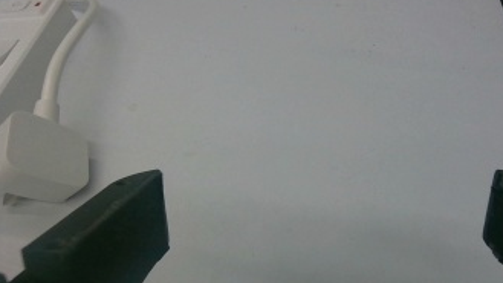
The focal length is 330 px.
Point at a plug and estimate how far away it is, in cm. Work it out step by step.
Location: (37, 170)
Endpoints: (32, 198), (48, 120)
Span in the image = sqrt((48 - 32)**2 + (198 - 120)**2) = 80 px
True span ~ 3.8 cm
Depth = focal length * true span / span in the image = 330 * 3.8 / 80 = 15.7 cm
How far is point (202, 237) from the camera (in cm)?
15.3
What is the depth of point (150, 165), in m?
0.179
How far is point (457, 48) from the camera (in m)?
0.245
